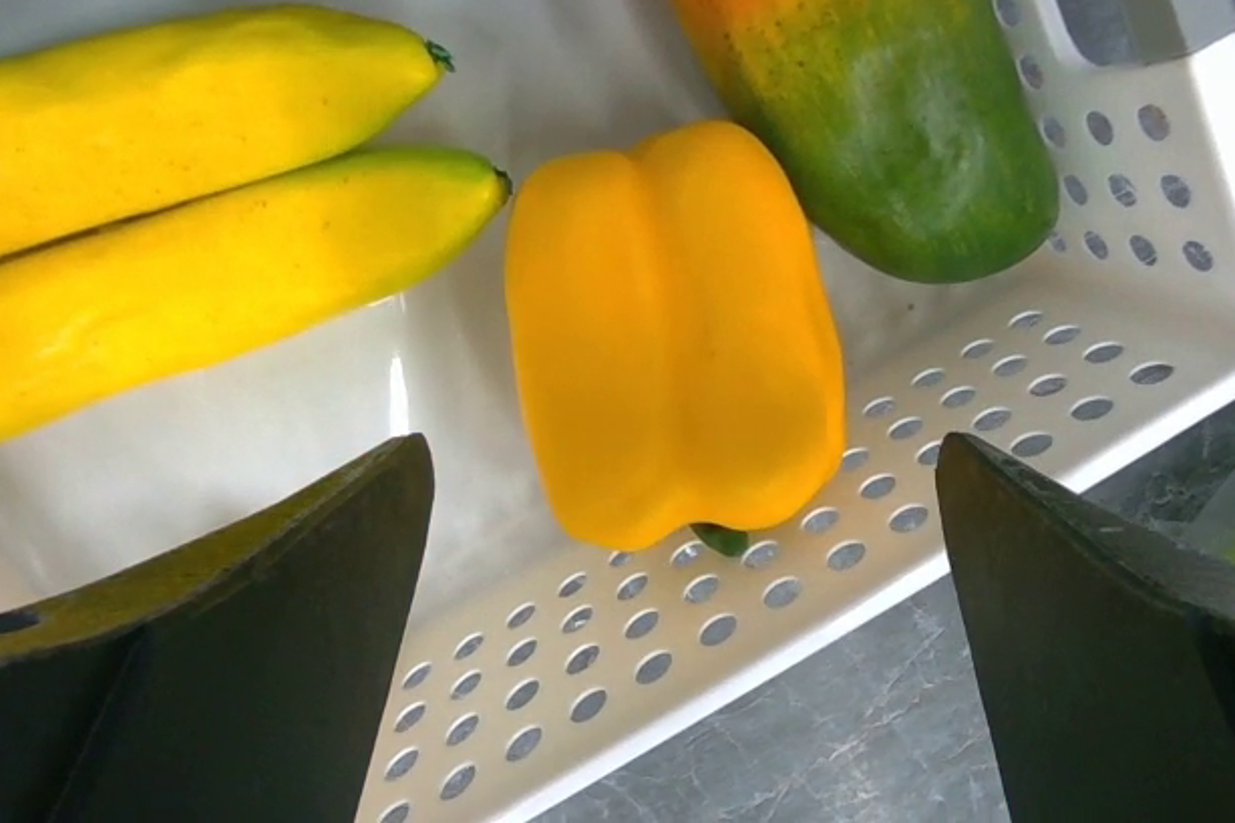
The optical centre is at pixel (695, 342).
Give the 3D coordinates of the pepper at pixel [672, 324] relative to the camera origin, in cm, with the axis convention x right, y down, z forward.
(-0.4, -0.3, 15.5)
